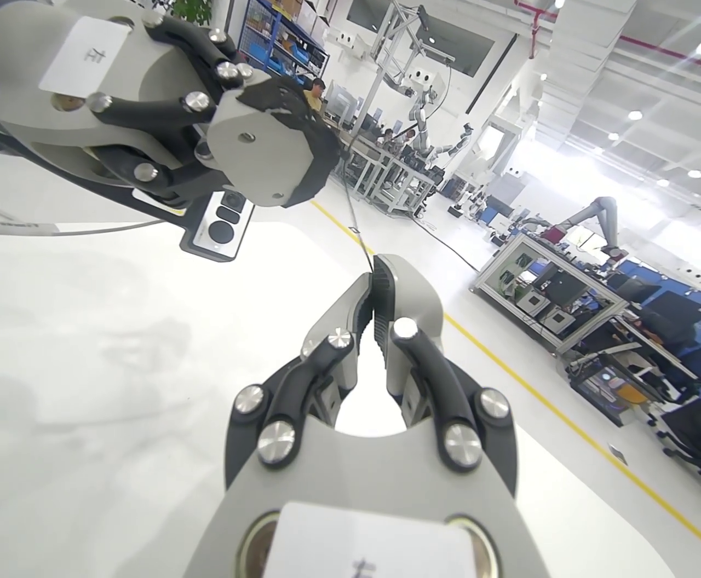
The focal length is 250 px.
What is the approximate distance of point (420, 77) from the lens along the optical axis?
11.841 feet

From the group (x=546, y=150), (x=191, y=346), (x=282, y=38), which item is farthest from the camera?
(x=546, y=150)

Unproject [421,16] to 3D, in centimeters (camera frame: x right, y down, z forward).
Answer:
(65.1, -328.3, 314.9)

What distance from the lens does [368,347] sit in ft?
1.487

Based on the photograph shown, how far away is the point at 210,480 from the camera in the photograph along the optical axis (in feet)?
0.711

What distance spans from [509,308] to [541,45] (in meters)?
4.844

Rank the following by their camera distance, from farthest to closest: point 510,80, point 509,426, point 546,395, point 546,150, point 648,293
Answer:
1. point 546,150
2. point 510,80
3. point 648,293
4. point 546,395
5. point 509,426

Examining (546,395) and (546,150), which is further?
(546,150)

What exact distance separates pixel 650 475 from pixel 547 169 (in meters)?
5.711

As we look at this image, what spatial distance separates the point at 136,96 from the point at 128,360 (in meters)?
0.278

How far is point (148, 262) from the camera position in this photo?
35.7 cm

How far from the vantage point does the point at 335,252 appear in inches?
86.12

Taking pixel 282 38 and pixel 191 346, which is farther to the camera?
pixel 282 38

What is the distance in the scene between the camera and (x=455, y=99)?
5.402 meters

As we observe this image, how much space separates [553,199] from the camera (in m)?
5.440

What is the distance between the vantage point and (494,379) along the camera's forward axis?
1.883m

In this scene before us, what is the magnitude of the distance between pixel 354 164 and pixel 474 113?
10.566 ft

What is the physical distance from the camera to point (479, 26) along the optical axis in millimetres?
4927

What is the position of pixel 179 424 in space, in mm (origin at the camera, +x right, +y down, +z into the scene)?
(-185, 149, 235)

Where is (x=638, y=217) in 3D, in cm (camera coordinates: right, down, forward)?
(490.1, -98.0, 447.2)

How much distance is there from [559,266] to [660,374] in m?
1.265

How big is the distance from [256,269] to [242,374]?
21.8 centimetres

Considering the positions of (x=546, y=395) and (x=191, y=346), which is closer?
(x=191, y=346)
